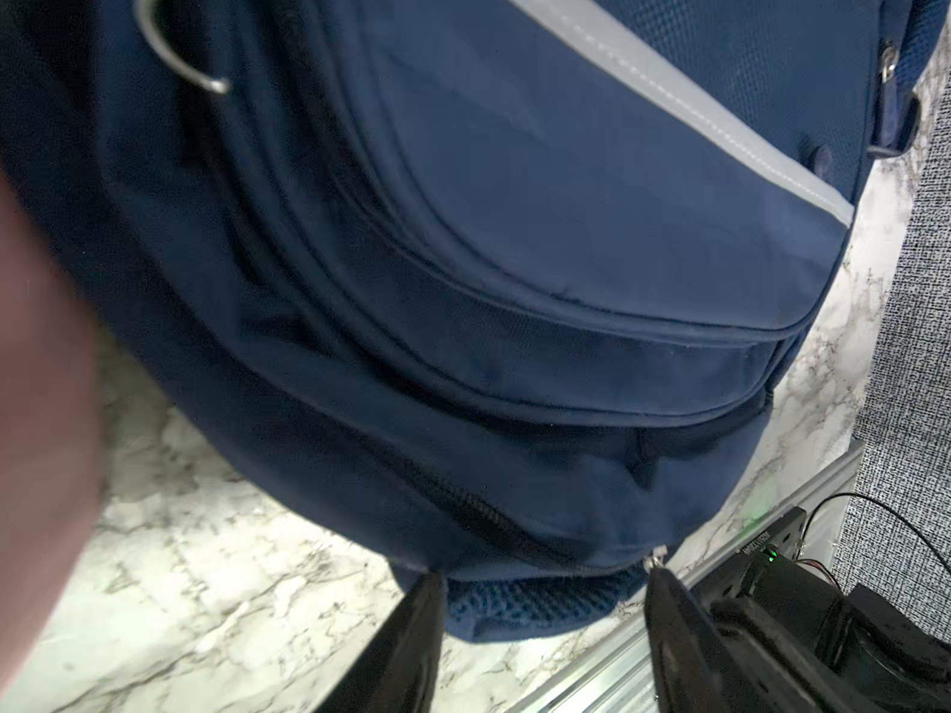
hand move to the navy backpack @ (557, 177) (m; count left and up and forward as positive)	[-0.004, +0.082, +0.016]
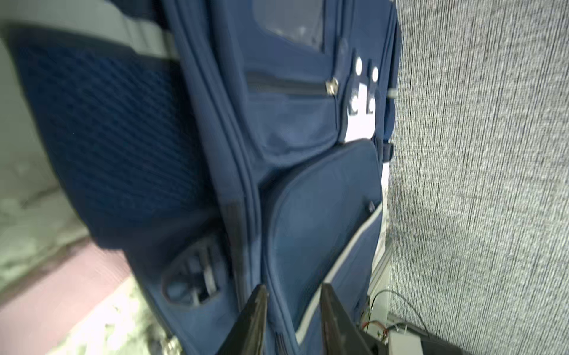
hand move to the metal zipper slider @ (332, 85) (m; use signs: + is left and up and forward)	[-0.034, +0.079, +0.100]
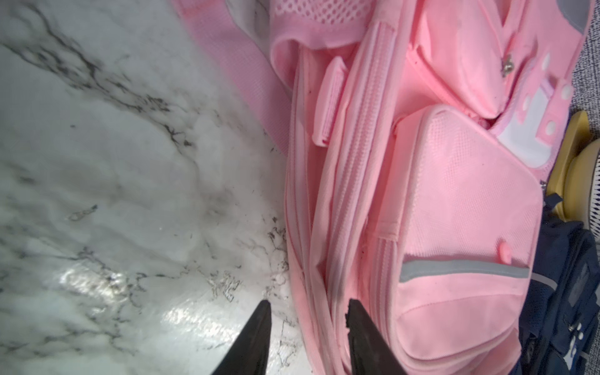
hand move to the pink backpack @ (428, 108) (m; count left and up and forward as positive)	[-0.066, +0.073, +0.054]
